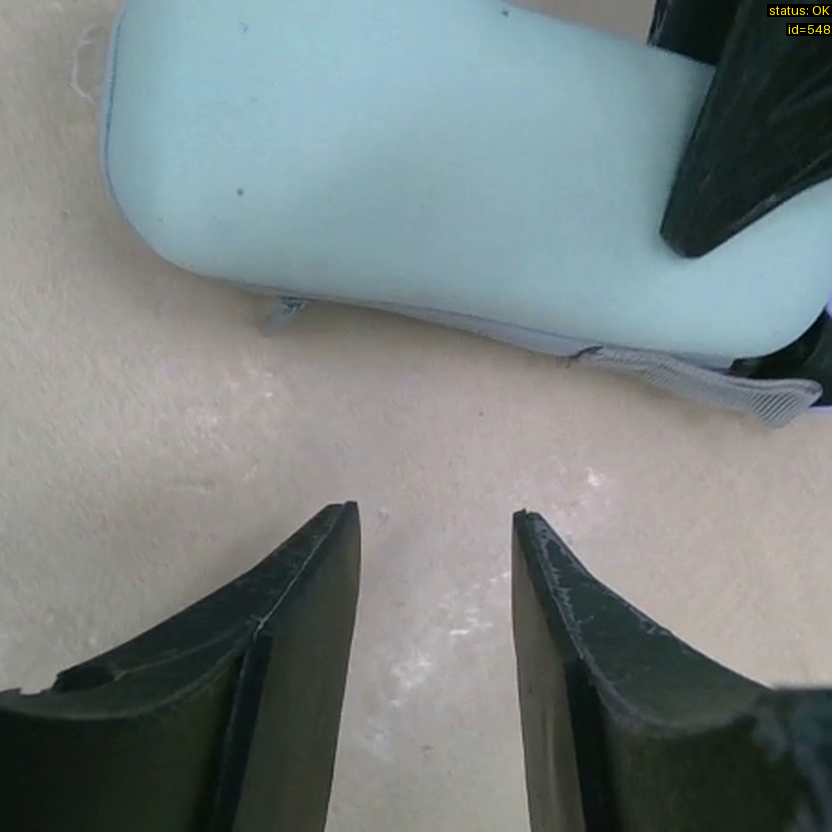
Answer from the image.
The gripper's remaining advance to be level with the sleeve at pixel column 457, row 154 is 6.1 cm.
